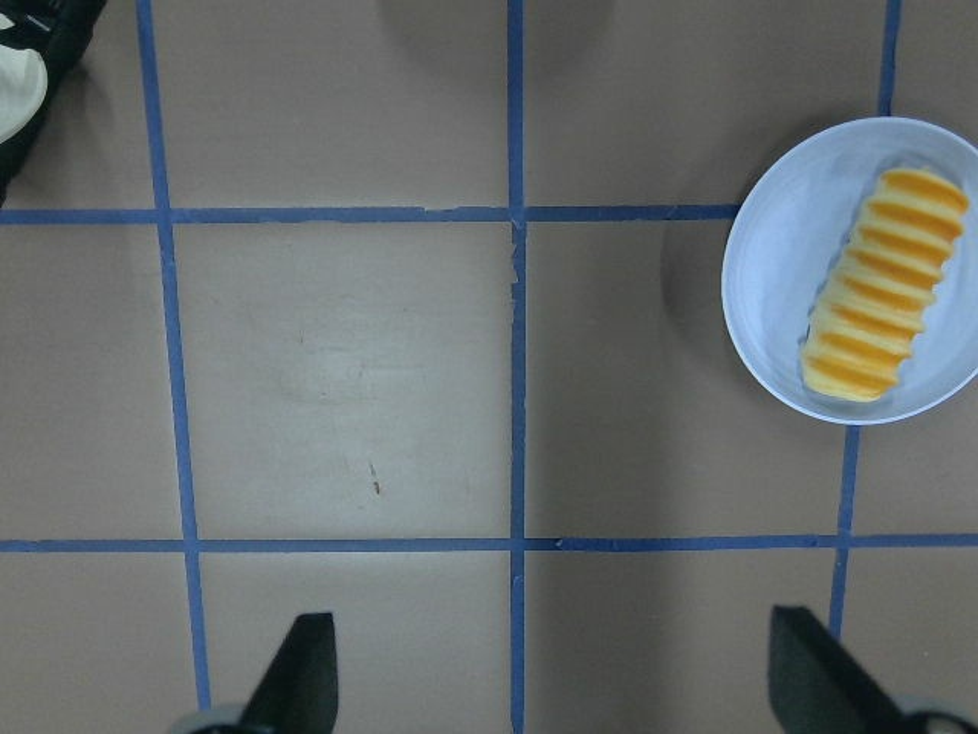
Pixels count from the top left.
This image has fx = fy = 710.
Operator: What's the actual width across the bread? (in mm) Number only.
Robot: 60
Operator: How long is the bread please? (in mm) Number only.
Robot: 150
